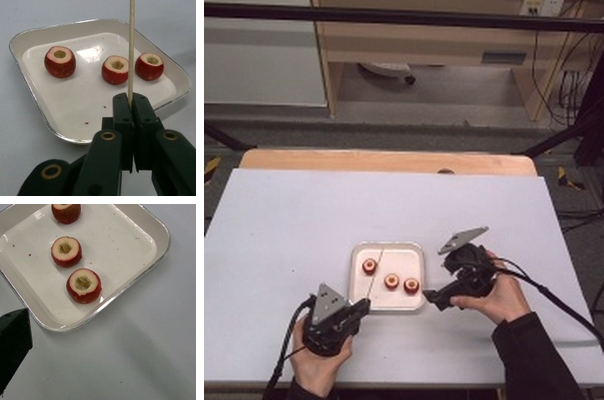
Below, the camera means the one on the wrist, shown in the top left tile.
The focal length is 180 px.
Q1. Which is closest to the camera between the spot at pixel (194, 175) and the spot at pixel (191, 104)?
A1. spot at pixel (194, 175)

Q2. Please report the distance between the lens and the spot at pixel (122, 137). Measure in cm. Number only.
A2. 7.6

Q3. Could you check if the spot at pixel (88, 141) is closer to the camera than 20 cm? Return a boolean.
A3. True

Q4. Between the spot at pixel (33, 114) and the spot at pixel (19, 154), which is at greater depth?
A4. spot at pixel (33, 114)

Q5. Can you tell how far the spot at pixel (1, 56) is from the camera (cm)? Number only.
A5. 19.5

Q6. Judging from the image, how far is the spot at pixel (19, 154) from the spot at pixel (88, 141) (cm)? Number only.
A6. 5.2

